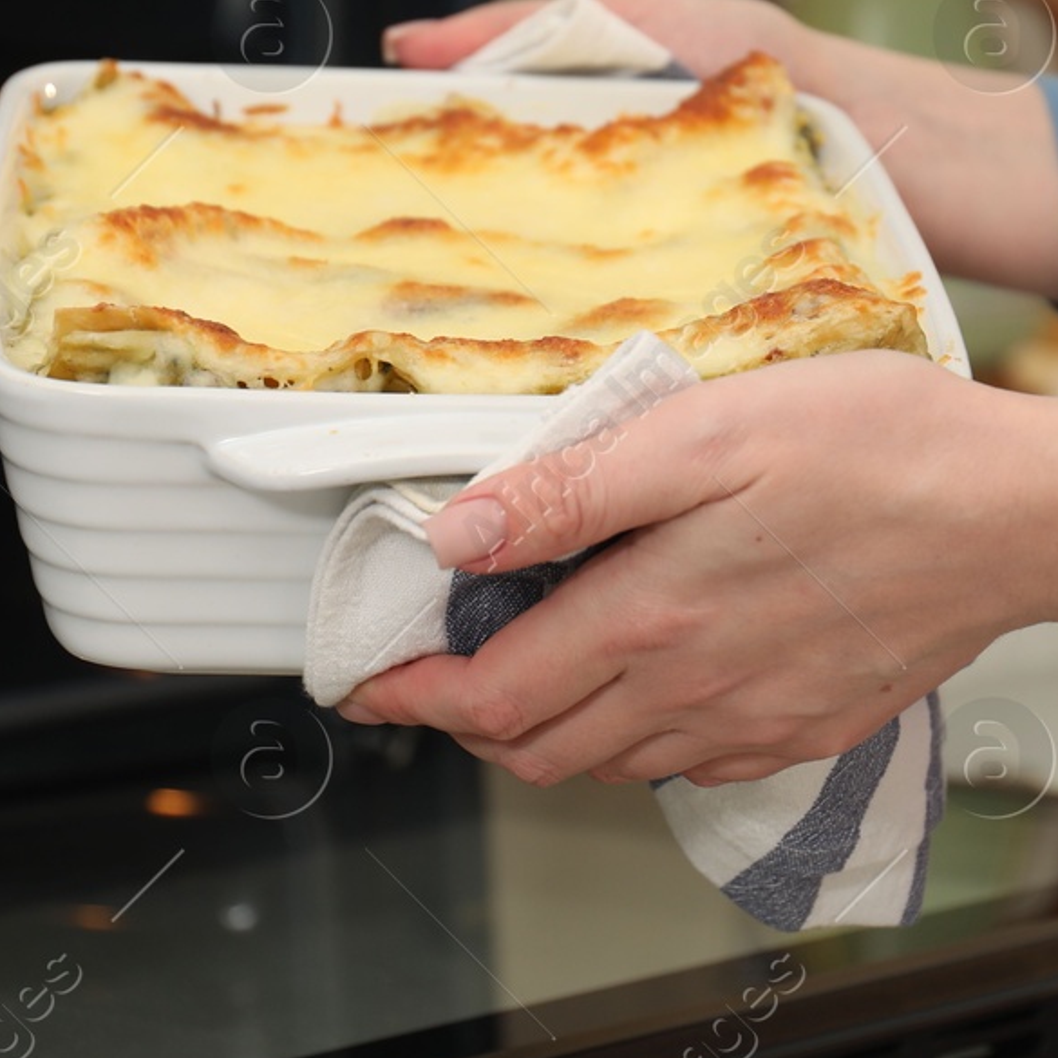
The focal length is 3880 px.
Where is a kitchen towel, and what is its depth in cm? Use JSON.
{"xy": [425, 614], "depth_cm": 85.3}
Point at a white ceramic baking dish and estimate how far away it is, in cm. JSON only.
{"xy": [272, 463], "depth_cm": 82.5}
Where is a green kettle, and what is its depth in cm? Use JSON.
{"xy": [937, 20], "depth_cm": 169.7}
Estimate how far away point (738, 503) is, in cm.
83.6
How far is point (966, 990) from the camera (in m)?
1.02
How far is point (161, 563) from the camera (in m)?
0.85
